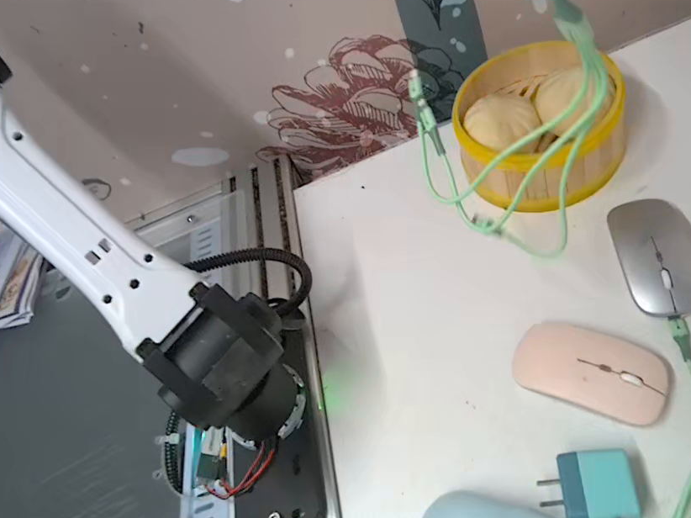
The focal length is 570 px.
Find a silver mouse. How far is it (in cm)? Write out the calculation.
Pixel: (661, 262)
Edge pixels: (641, 200), (682, 315)
Size in pixels = √((682 - 641)² + (315 - 200)²) = 122 px
True size ≈ 10.4 cm
Depth = focal length × true size / size in pixels = 570 × 10.4 / 122 = 48.6 cm
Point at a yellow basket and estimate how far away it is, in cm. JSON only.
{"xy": [516, 70], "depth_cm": 58.2}
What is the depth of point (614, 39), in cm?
71.2
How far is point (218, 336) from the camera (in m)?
0.38
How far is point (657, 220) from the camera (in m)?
0.48
